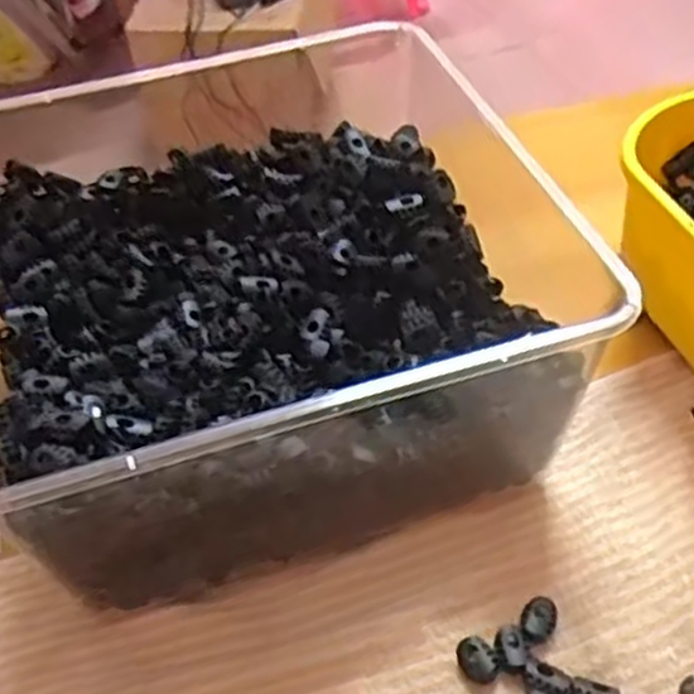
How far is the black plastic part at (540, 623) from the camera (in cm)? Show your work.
Opposite edges: (538, 595), (538, 644)
True span ≈ 2.4 cm
Span in pixels = 644 − 595 = 49 px
Focal length ≈ 910 px
Distance = focal length × true span / span in pixels = 910 × 2.4 / 49 = 44.6 cm
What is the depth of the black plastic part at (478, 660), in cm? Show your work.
Opposite edges: (478, 636), (478, 684)
True span ≈ 2.3 cm
Span in pixels = 684 − 636 = 48 px
Distance = focal length × true span / span in pixels = 910 × 2.3 / 48 = 43.6 cm
